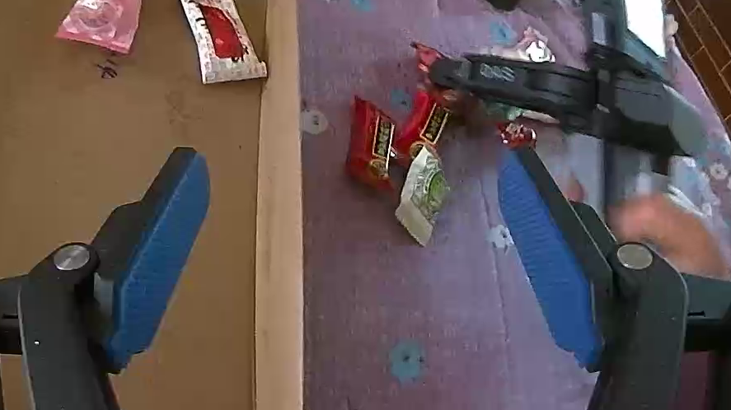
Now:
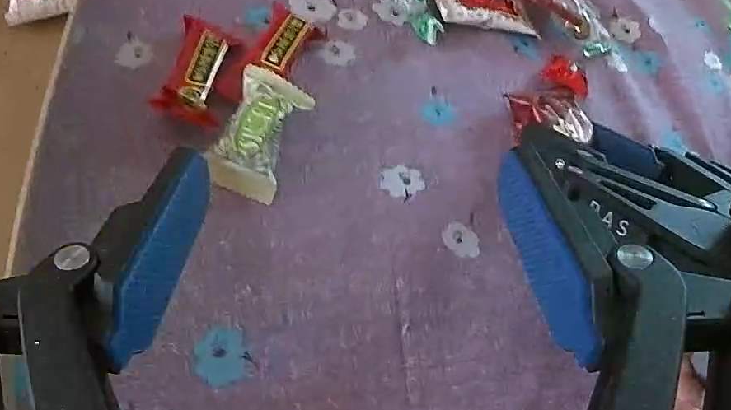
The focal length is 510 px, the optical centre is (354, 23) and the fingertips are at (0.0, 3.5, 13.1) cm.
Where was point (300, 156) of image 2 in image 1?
[443, 216]
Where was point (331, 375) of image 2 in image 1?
[469, 373]
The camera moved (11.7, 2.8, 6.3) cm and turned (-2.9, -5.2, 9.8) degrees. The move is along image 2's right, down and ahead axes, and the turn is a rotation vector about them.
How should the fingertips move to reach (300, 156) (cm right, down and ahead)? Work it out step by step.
Same point in image 1: (443, 216)
Lens distortion: small
With the camera's turn undone = (443, 216) rotated by (2.9, 5.2, -9.8) degrees = (519, 169)
Shift in x = 519 - 300 = 219 px
Pixels from centre = 519 - 354 = 165 px
Depth = (focal length * move right - pixels from centre * move ahead) / shift = (510 * 11.7 - 165 * 6.3) / 219 = (5967 - 1039.5) / 219 = 4927.5 / 219 = 22.5 cm
Right of the camera ≈ -2.4 cm
Down from the camera ≈ 6.1 cm
From the fingertips = (right, down, depth) - fingertips = (-2.4, 6.1, 22.5) - (0.0, 3.5, 13.1) = (-2.4, 2.6, 9.4) cm
If I closed now, would that point be between the fingertips? no
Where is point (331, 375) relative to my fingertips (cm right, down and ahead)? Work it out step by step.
Same point in image 1: (469, 373)
Lens distortion: too large to triangulate
Depth ≈ 15.2 cm
Right of the camera ≈ -0.8 cm
Down from the camera ≈ 12.8 cm
From the fingertips = (right, down, depth) - fingertips = (-0.8, 12.8, 15.2) - (0.0, 3.5, 13.1) = (-0.8, 9.3, 2.1) cm
If I closed now, would that point be between the fingertips? no
